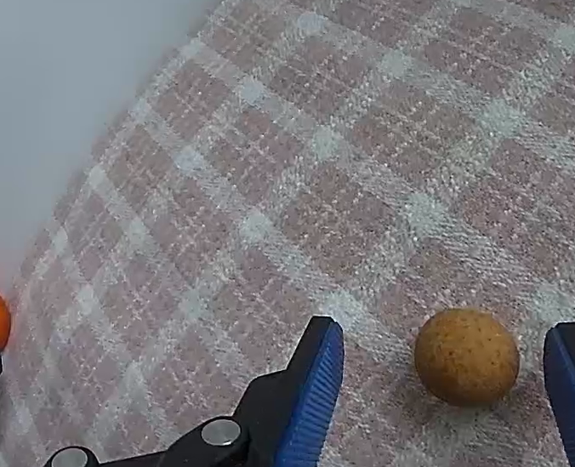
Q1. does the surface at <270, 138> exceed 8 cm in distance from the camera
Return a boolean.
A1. True

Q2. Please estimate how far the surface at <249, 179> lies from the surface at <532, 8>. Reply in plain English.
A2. Between the surface at <249, 179> and the surface at <532, 8>, the distance is 12.0 cm.

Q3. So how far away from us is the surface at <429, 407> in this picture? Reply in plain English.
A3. The camera sees the surface at <429, 407> at a depth of 13.5 cm.

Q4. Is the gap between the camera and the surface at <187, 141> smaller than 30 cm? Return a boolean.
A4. True

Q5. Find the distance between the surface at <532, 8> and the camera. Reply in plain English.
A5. From where the picture was taken, the surface at <532, 8> is about 15.4 cm away.

